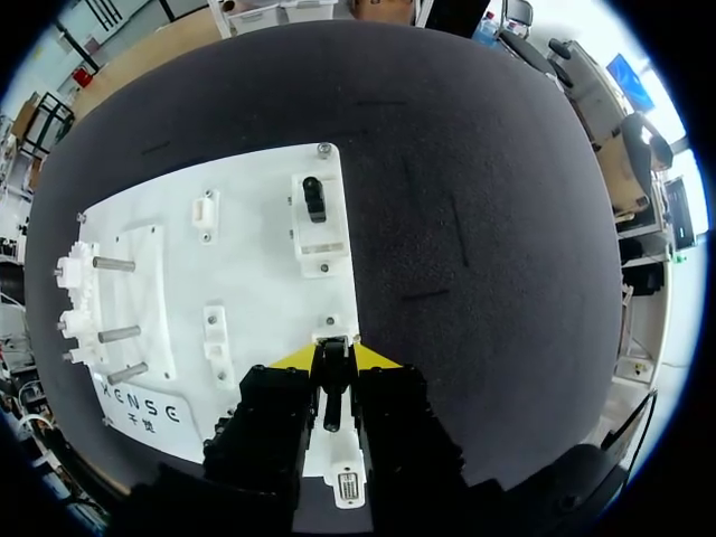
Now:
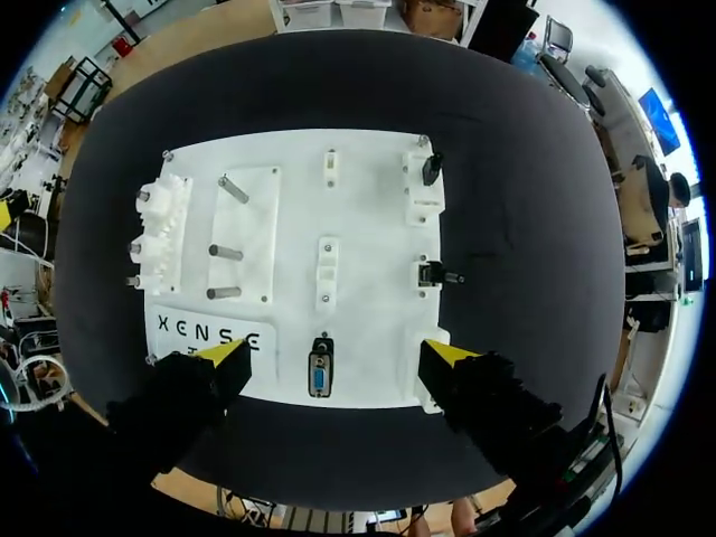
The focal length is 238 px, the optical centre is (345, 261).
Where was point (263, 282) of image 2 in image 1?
[162, 358]
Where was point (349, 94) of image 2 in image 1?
[240, 109]
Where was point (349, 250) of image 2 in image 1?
[238, 318]
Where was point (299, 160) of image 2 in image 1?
[178, 210]
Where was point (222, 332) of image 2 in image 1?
[147, 403]
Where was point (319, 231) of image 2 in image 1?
[204, 297]
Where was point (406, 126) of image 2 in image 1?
[308, 134]
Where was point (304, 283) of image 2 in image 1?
[200, 358]
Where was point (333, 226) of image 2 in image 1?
[216, 290]
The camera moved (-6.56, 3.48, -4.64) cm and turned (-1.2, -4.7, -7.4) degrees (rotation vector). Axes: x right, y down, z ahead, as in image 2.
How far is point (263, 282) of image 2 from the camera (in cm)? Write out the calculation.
In image 1: (162, 358)
Lens distortion: too large to triangulate
Depth by eye ≈ 18.5 cm
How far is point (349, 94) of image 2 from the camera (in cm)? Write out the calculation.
In image 1: (240, 109)
Lens distortion: too large to triangulate
Depth by eye ≈ 21.1 cm
